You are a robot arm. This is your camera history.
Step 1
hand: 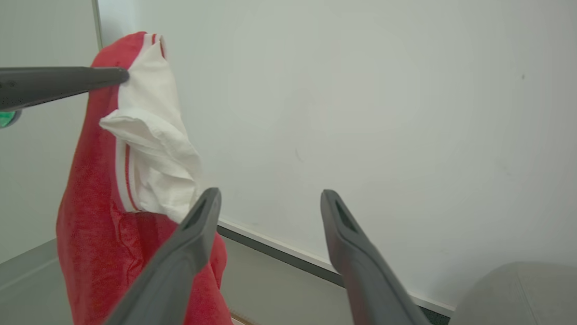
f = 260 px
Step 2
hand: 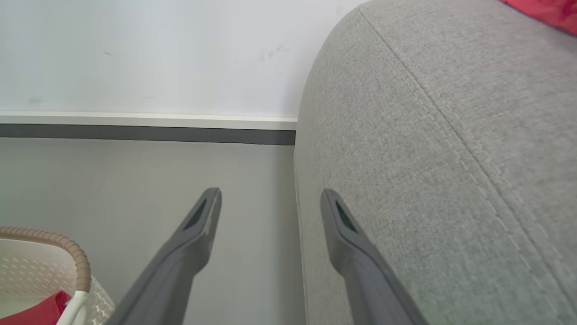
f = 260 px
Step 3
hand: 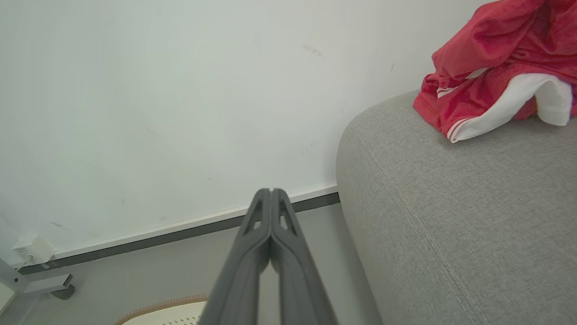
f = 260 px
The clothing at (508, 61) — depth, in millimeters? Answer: Estimated at 260 mm.
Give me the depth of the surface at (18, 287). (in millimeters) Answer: About 658 mm from the camera.
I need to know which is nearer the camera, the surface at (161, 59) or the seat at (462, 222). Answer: It's the seat at (462, 222).
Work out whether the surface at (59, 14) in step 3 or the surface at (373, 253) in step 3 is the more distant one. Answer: The surface at (59, 14) in step 3, by depth.
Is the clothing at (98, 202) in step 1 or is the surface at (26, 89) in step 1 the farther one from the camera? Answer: Probably the clothing at (98, 202) in step 1.
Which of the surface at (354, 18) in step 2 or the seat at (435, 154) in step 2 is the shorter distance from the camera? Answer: That's the seat at (435, 154) in step 2.
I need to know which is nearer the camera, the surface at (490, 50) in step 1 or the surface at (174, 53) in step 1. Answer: The surface at (490, 50) in step 1 is closer.
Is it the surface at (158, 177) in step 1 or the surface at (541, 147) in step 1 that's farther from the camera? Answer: The surface at (541, 147) in step 1, by depth.
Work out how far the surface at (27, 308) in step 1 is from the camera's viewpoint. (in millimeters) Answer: It's roughly 557 mm from the lens.
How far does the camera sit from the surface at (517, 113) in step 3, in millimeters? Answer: About 267 mm.
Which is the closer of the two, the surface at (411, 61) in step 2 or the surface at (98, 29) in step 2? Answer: I'd say the surface at (411, 61) in step 2.
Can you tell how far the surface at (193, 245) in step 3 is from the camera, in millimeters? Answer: About 768 mm from the camera.
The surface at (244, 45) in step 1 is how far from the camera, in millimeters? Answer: Roughly 659 mm.
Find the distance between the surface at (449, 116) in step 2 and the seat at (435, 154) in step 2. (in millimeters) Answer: Roughly 22 mm in a straight line.
